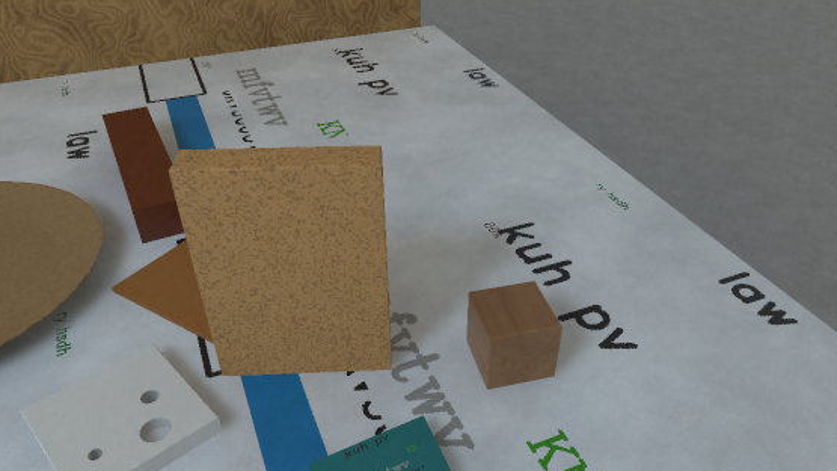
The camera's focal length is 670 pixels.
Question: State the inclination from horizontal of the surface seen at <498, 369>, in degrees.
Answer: 90 degrees

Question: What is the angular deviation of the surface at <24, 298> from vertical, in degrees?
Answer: 89 degrees

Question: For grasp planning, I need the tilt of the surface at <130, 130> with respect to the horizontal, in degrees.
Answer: 0 degrees

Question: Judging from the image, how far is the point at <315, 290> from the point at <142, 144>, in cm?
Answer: 24 cm

